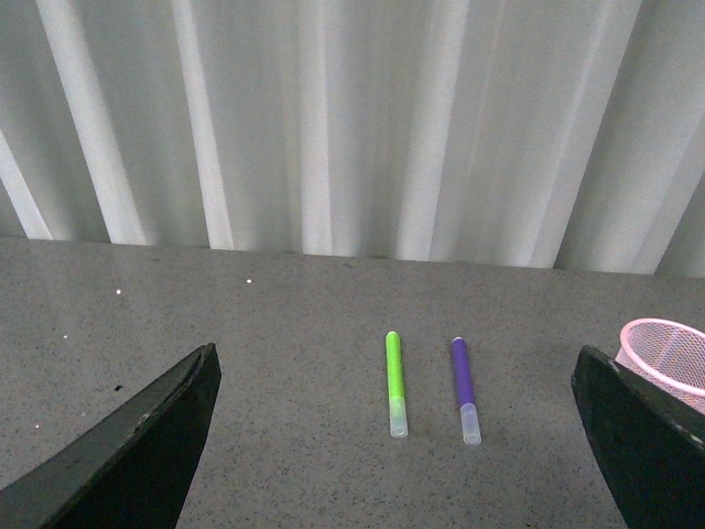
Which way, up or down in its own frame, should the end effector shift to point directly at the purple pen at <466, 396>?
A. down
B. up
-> A
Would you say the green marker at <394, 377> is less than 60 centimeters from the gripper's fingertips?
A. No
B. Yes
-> B
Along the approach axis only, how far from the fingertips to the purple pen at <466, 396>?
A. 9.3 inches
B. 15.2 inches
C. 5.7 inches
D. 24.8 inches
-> A
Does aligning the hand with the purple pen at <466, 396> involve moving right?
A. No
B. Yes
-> B
